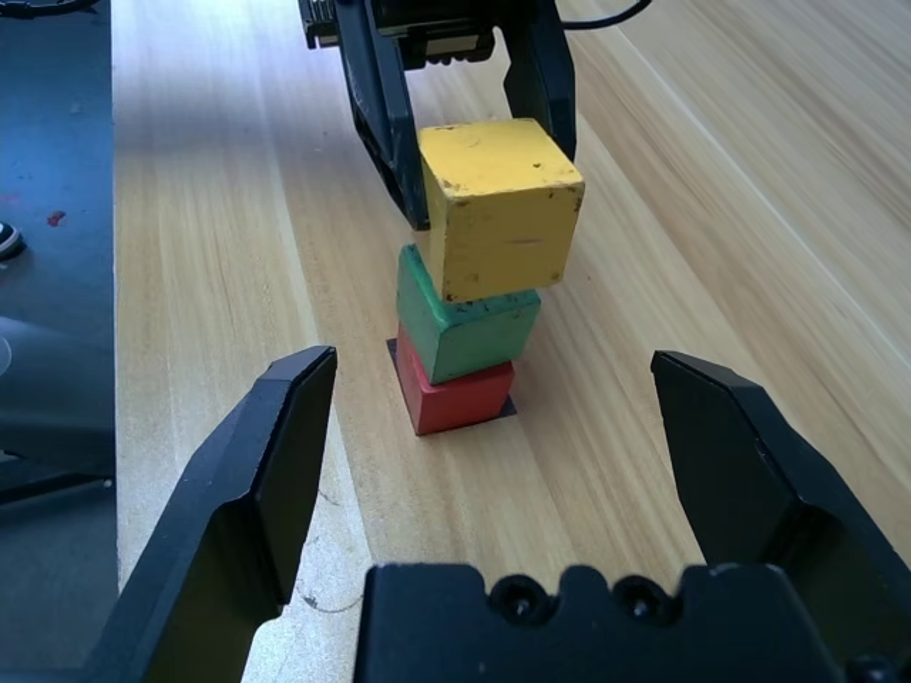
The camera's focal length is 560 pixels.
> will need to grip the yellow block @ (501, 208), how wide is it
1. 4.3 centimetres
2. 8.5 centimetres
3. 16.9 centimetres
1
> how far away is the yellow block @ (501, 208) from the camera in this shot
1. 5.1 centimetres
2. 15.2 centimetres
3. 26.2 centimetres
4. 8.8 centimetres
2
